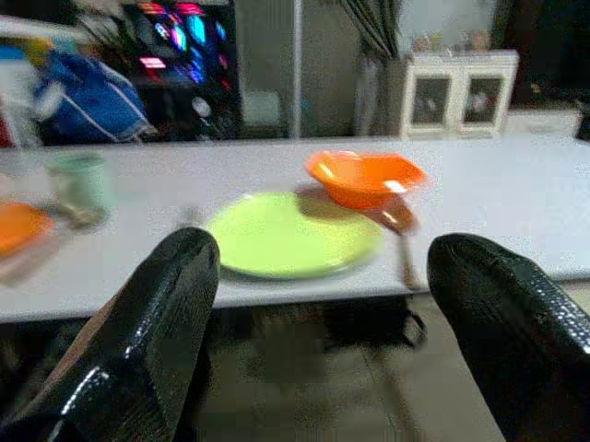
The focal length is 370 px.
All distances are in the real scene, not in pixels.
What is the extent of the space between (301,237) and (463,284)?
1.284 ft

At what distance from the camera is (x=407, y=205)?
568 mm

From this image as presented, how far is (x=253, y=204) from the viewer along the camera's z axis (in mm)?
558

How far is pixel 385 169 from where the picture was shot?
2.048ft

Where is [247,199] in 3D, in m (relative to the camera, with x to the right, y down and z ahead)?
(-0.072, -0.028, 0.572)

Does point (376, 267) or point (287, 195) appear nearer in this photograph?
point (376, 267)

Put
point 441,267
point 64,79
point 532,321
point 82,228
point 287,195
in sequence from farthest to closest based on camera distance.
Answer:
point 64,79, point 287,195, point 82,228, point 441,267, point 532,321

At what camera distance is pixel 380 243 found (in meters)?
0.464

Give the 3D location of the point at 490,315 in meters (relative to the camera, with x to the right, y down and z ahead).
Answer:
(0.039, 0.020, 0.074)

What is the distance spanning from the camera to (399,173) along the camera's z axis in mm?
598

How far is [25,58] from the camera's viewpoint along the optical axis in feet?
3.288

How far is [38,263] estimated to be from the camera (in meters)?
0.406

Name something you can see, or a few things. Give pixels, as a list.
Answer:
- white cabinet (451, 93)

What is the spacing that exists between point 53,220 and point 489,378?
56.1cm

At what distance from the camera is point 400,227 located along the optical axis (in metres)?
0.498

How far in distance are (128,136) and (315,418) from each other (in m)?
0.894

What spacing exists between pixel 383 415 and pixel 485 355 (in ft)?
3.215

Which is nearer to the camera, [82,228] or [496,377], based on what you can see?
[496,377]
